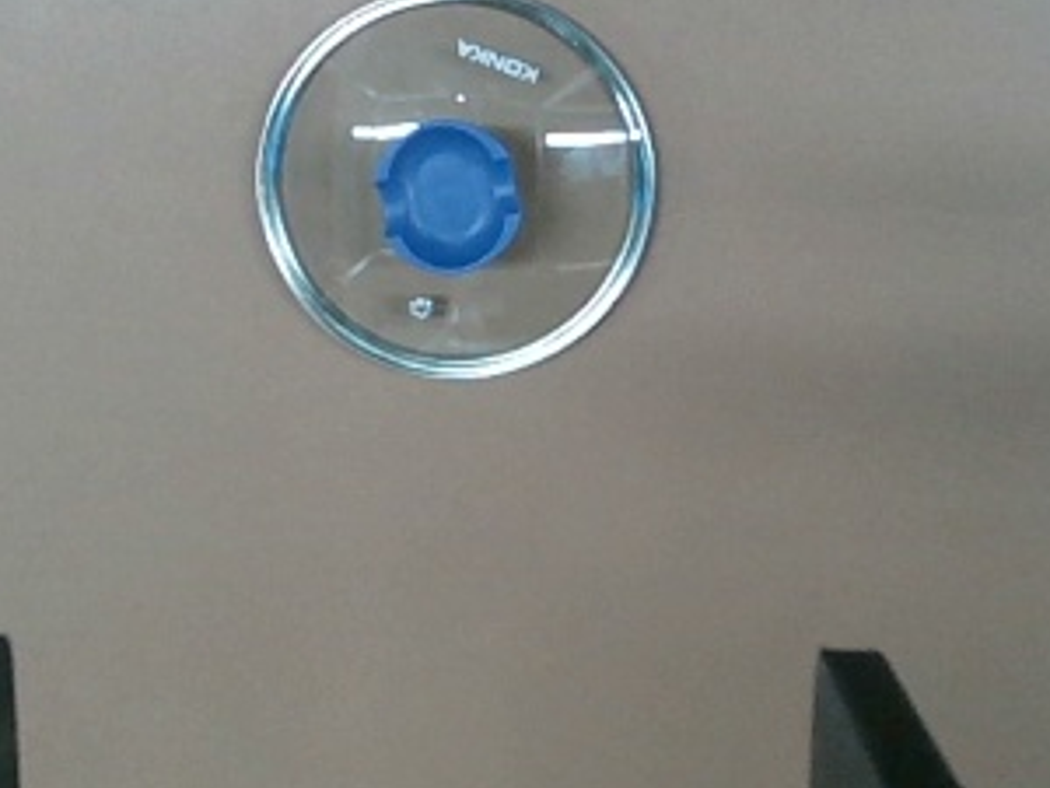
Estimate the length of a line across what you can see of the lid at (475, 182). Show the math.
Actual size ≈ 17.2 cm
Edge pixels: (257, 182), (652, 182)
Size in the image = 652 − 257 = 395 px
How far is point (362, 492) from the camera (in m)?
0.617
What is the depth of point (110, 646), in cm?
63.2
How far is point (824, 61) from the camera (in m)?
0.582
